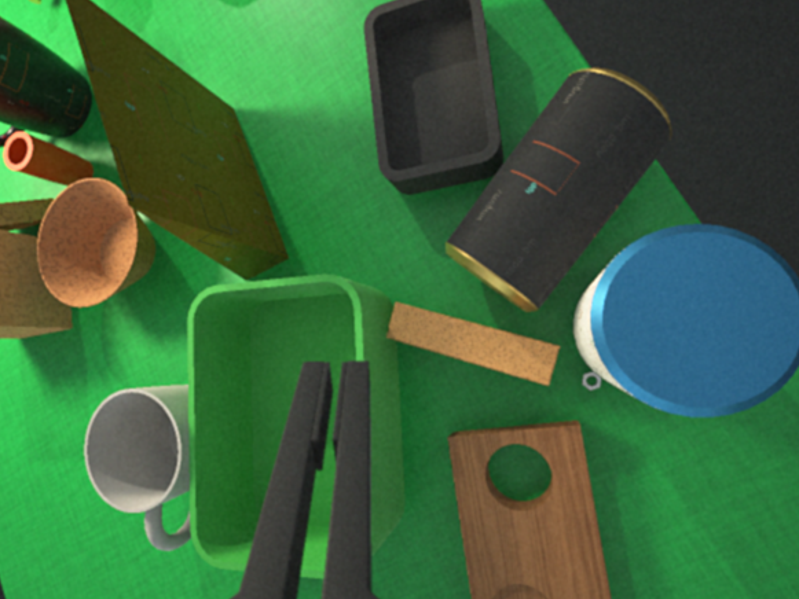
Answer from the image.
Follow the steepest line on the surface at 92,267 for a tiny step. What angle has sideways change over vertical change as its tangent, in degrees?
32 deg
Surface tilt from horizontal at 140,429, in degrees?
87 deg
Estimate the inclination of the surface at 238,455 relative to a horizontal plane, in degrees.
90 deg
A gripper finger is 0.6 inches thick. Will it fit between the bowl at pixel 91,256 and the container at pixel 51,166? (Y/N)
Y
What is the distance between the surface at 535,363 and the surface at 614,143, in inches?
4.7 inches
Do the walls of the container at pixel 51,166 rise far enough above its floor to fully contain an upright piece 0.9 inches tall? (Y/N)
Y
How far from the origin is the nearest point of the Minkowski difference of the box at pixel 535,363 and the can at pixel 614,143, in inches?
0.6 inches
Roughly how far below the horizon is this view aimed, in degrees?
72 deg
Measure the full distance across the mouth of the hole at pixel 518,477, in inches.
1.5 inches
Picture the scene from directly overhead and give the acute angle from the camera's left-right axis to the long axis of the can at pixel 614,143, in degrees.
52 deg
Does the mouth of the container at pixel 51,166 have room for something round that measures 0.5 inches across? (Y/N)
Y
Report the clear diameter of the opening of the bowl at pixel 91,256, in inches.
3.8 inches
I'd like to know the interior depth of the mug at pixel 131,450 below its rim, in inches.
2.7 inches
